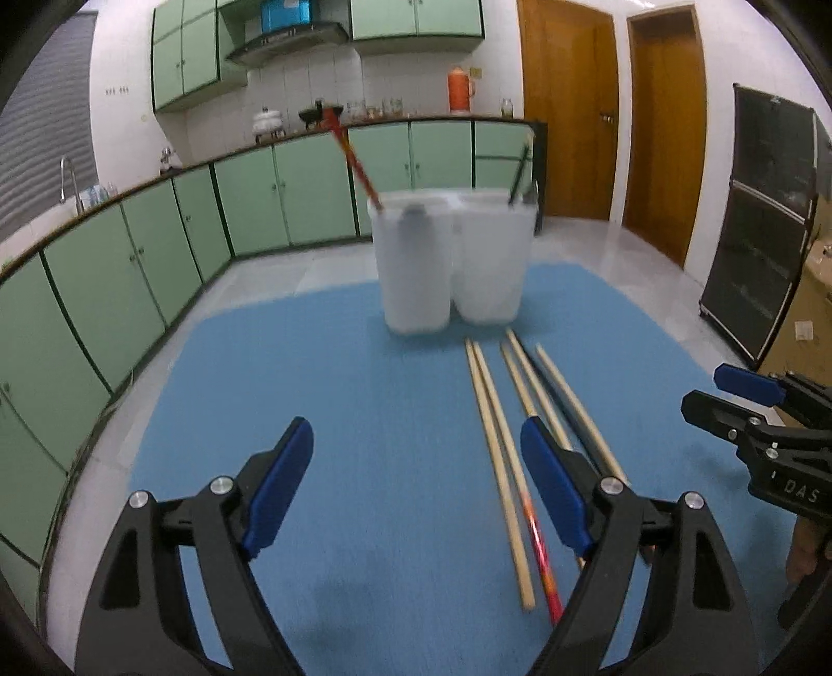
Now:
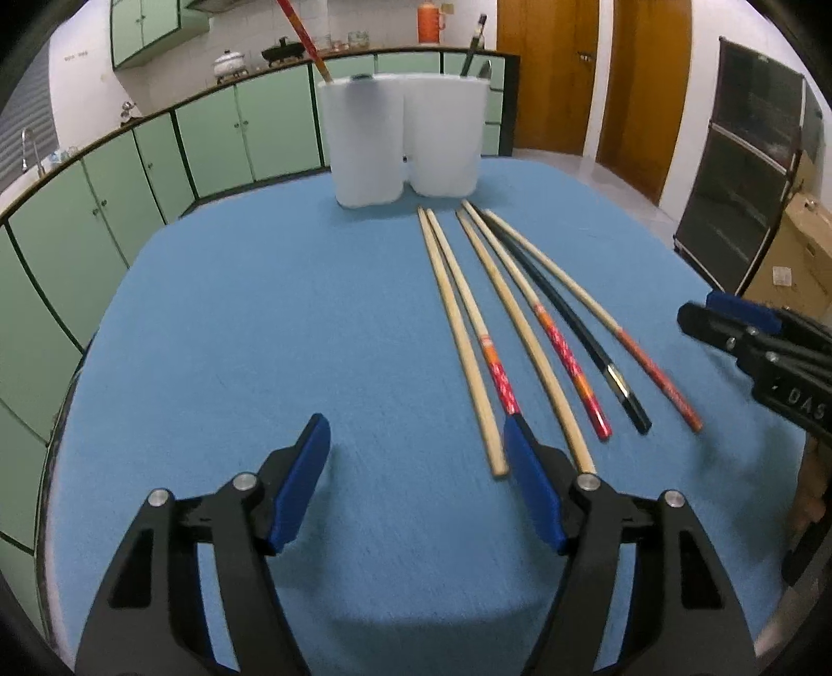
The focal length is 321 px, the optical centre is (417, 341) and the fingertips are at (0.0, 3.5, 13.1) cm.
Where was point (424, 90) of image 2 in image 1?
[473, 223]
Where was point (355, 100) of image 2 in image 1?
[408, 234]
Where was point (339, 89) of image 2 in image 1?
[392, 223]
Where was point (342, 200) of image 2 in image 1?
[390, 323]
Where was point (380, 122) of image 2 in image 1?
[430, 255]
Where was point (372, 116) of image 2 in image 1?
[422, 249]
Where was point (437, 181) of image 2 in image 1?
[482, 306]
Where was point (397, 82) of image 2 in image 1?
[447, 217]
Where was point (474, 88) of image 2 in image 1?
[520, 219]
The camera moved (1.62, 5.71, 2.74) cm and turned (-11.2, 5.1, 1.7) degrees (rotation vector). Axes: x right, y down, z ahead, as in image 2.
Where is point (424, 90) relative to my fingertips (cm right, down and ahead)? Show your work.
In image 1: (473, 223)
Lens distortion: too large to triangulate
Depth by eye: about 20.4 cm
Right of the camera: about 0.5 cm
Down from the camera: about -20.7 cm
From the fingertips = (right, down, depth) - fingertips = (0.5, -20.7, 20.4) - (0.0, 3.5, 13.1) = (0.5, -24.2, 7.3) cm
Between the fingers? no
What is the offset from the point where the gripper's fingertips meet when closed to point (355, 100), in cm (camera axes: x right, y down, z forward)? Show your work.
In image 1: (408, 234)
Lens distortion: too large to triangulate
Depth by eye: about 19.6 cm
Right of the camera: about -4.9 cm
Down from the camera: about -19.0 cm
From the fingertips = (right, down, depth) - fingertips = (-4.9, -19.0, 19.6) - (0.0, 3.5, 13.1) = (-4.9, -22.5, 6.5) cm
Between the fingers? no
